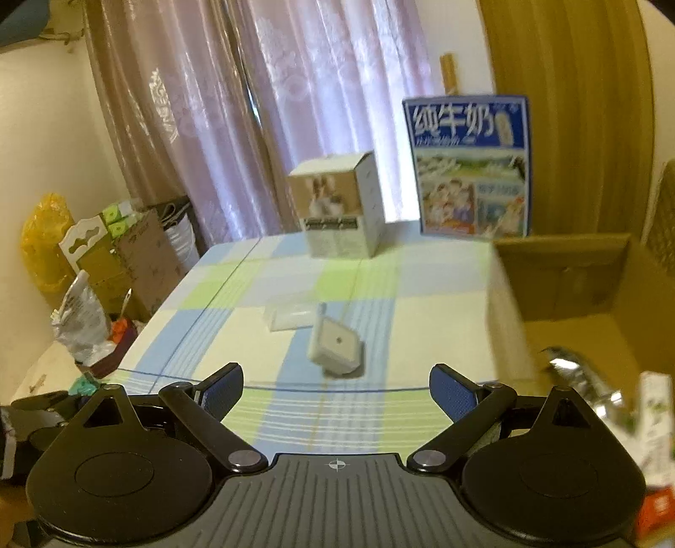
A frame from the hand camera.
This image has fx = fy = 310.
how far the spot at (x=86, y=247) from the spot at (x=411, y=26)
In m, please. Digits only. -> 1.802
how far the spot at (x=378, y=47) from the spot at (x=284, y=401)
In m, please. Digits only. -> 1.393
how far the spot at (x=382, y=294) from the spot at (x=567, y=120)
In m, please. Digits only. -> 0.578
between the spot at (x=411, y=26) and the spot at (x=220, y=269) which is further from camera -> spot at (x=411, y=26)
